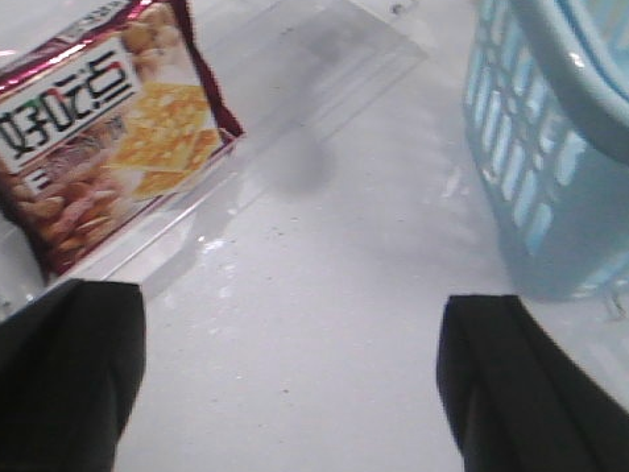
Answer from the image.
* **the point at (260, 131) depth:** 45.0 centimetres.
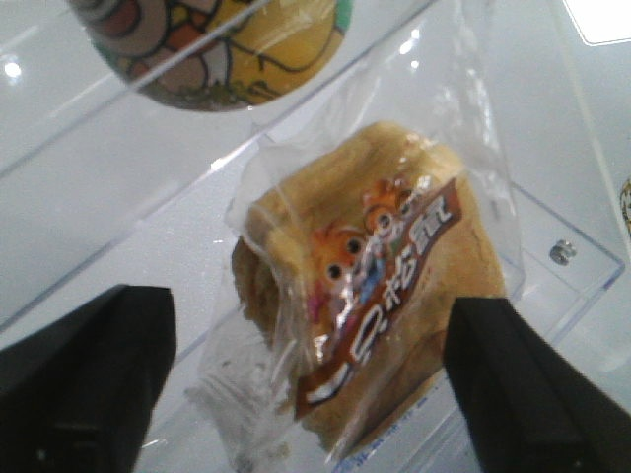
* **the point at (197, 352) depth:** 28.4 centimetres.
